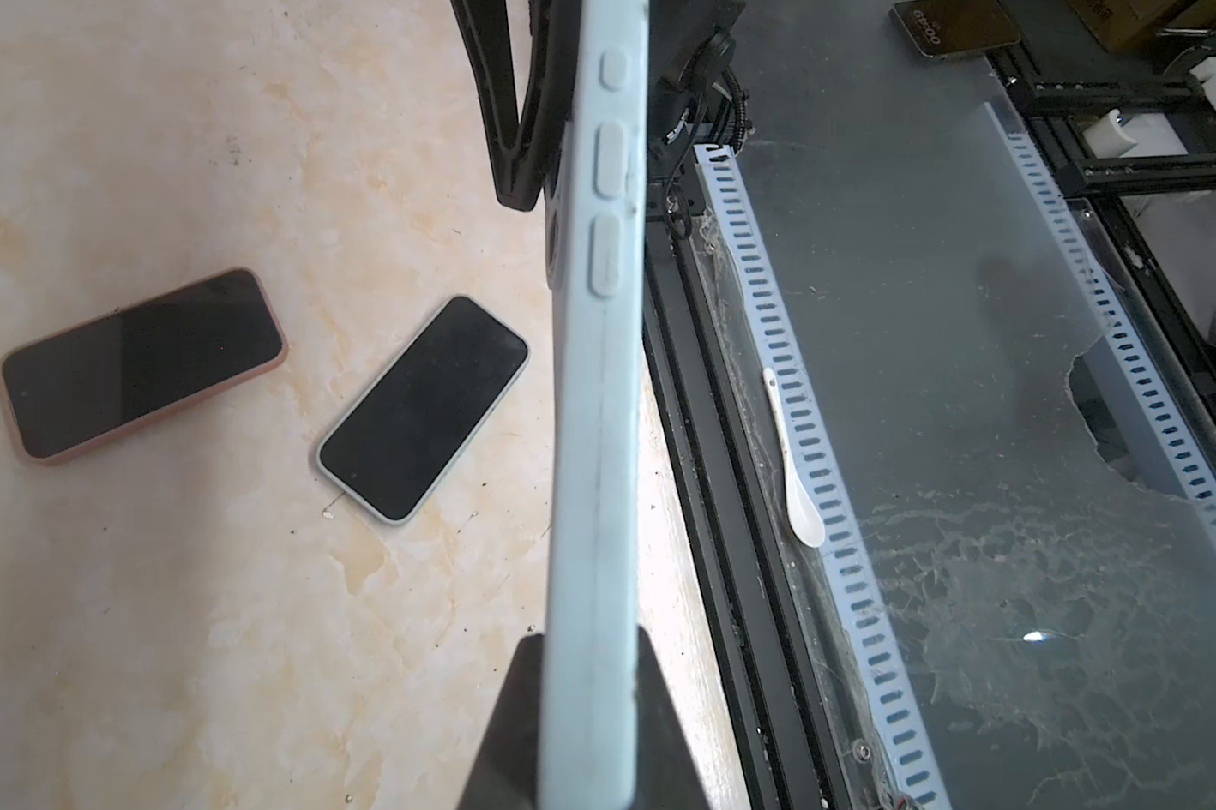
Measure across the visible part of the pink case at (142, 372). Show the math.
True size ≈ 7.2 cm
Edge pixels: (116, 311), (160, 413)
Size in the image = sqrt((160 - 116)^2 + (413 - 311)^2) = 111 px
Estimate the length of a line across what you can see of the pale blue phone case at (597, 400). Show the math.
True size ≈ 1.1 cm
Edge pixels: (556, 400), (640, 402)
Size in the image = sqrt((640 - 556)^2 + (402 - 400)^2) = 84 px
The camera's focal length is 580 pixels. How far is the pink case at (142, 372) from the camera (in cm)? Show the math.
Depth = focal length * true size / size in the image = 580 * 7.2 / 111 = 37.6 cm
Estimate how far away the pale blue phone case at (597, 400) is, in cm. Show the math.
Depth = focal length * true size / size in the image = 580 * 1.1 / 84 = 7.6 cm
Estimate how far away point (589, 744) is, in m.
0.06
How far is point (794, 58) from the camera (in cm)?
60.5
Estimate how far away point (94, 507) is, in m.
0.34
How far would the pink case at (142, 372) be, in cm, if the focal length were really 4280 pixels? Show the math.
Depth = focal length * true size / size in the image = 4280 * 7.2 / 111 = 277.6 cm
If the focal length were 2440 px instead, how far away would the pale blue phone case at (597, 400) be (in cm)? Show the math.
Depth = focal length * true size / size in the image = 2440 * 1.1 / 84 = 32.0 cm
